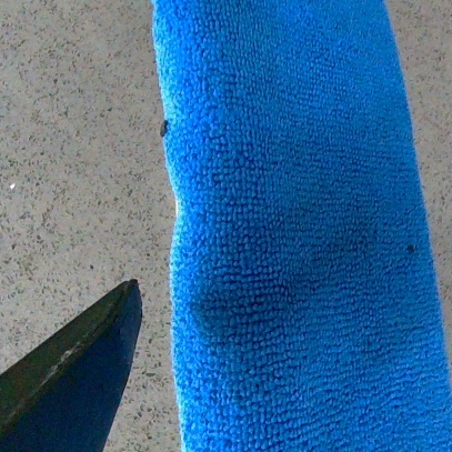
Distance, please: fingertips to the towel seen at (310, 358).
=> Close to 24 mm.
